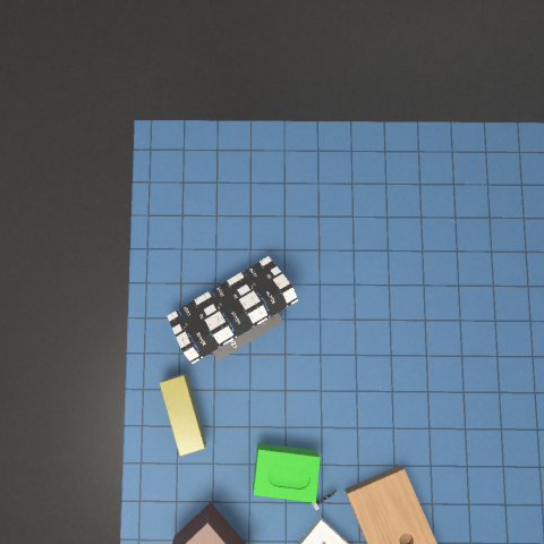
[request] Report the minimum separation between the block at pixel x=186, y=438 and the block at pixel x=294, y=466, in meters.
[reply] 0.077 m
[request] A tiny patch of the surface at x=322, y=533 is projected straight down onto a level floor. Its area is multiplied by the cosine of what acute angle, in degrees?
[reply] 1°
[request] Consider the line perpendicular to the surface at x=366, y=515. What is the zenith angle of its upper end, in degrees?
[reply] 0°
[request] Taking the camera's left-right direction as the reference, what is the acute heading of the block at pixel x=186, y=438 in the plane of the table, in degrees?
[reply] 73°
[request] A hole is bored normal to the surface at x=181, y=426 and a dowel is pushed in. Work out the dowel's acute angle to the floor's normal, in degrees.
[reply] 0°
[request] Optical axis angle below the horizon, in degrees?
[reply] 82°
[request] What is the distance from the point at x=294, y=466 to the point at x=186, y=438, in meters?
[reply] 0.161 m
